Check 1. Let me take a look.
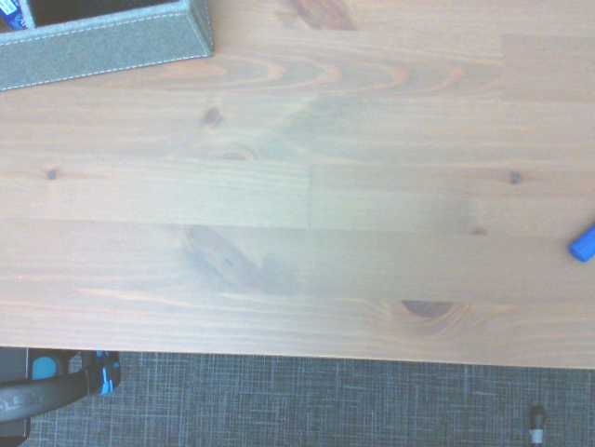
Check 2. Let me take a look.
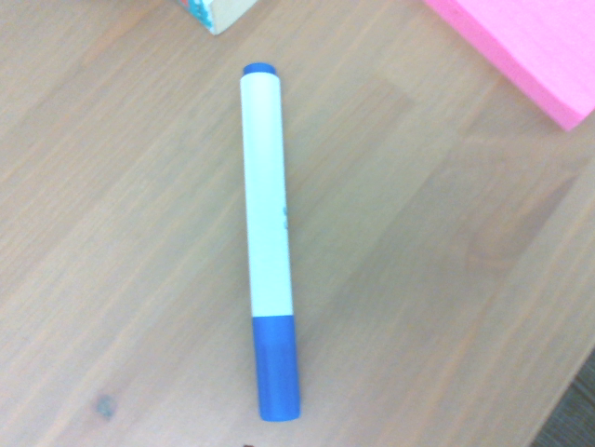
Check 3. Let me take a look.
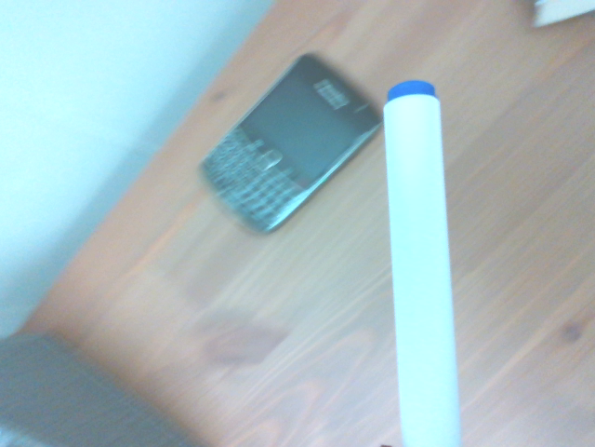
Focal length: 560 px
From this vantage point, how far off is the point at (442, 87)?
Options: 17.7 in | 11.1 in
11.1 in
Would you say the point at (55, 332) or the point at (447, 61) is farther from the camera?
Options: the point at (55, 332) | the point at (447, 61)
the point at (55, 332)
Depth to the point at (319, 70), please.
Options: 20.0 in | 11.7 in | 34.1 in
11.7 in
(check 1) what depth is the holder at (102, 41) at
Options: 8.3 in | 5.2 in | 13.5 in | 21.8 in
13.5 in
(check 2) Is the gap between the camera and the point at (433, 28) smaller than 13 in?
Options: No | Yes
Yes
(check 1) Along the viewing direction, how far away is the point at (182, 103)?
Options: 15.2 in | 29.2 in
15.2 in
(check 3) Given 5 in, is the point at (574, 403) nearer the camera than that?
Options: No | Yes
No
